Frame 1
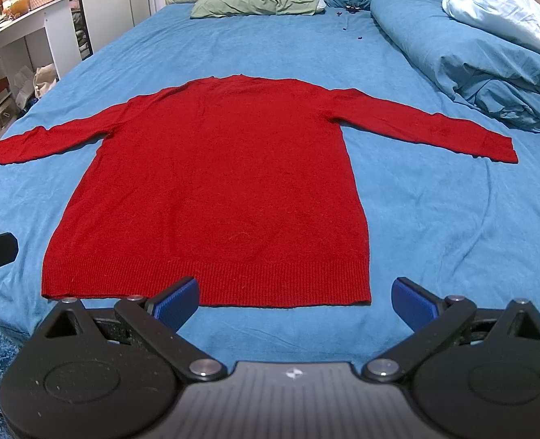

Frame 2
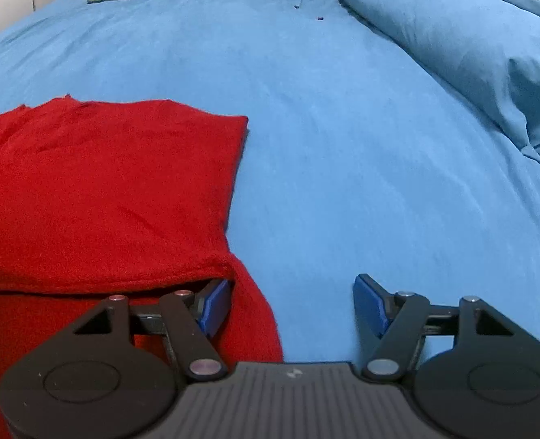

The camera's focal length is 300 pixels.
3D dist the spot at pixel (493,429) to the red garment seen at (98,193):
0.193 m.
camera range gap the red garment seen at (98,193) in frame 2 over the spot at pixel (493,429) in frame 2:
0.124 m.
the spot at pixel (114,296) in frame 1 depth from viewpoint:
0.317 m.
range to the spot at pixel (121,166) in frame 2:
0.172 m.
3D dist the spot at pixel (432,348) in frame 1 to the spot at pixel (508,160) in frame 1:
0.641 m.
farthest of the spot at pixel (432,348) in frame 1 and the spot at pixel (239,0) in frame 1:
The spot at pixel (239,0) in frame 1.
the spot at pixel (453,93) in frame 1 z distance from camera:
0.615 m.
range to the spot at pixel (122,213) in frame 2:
0.150 m.
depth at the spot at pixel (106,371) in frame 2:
0.053 m.
